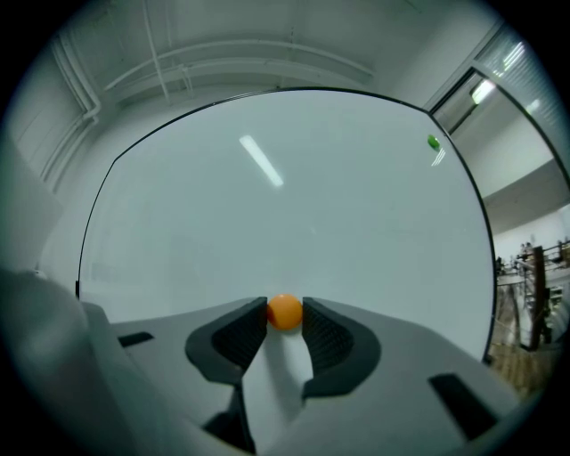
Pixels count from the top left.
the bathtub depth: Not in the image
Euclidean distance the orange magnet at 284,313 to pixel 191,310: 0.092 meters
